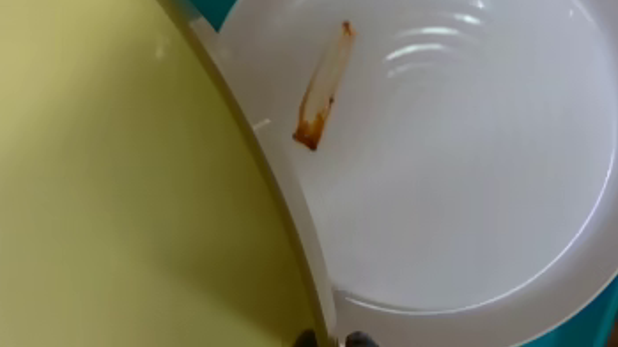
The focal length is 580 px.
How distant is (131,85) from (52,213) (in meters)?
0.03

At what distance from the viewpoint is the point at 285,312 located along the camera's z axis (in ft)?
0.34

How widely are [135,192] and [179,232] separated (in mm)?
12

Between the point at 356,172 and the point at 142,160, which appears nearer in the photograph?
the point at 142,160

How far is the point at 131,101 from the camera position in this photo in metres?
0.11

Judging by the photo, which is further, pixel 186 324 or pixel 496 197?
pixel 496 197

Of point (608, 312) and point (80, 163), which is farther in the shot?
point (608, 312)

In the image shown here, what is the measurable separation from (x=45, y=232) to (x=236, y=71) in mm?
127

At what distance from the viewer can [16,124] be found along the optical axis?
0.12m

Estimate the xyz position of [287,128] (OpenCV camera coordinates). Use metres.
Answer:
(-0.009, -0.019, 0.242)

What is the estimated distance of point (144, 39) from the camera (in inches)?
4.09

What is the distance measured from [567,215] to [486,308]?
5.4 cm

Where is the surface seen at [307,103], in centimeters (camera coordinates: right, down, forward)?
(0.0, -2.9, 24.0)

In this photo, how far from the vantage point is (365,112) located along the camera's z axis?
0.24m

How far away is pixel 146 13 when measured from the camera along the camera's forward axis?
0.340 ft

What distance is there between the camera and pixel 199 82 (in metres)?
0.10

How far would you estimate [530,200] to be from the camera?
242 millimetres

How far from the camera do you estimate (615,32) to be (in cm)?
21.9

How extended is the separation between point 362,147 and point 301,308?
14.7 cm

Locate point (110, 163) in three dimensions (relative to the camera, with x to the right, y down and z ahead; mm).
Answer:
(-38, -2, 112)

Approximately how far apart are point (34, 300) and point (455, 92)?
0.569ft
